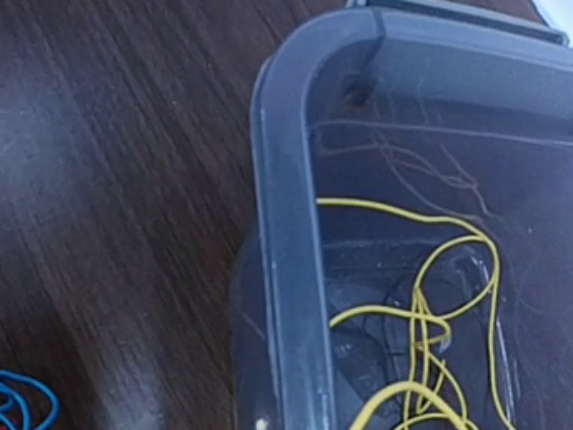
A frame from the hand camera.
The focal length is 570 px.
The surface at column 115, row 162 has a depth from the camera of 23.9 cm.
The surface at column 72, row 129 has a depth from the camera of 23.8 cm.
The surface at column 32, row 197 has a depth from the camera of 22.2 cm.
The surface at column 169, row 270 has a depth from the camera of 22.9 cm.
The surface at column 185, row 159 has a depth from the camera of 24.9 cm.
The surface at column 74, row 105 has a depth from the camera of 24.2 cm.
The surface at column 169, row 270 and the surface at column 115, row 162 are 5.4 cm apart.
Measured from the camera, the surface at column 219, row 17 is 28.4 cm away.
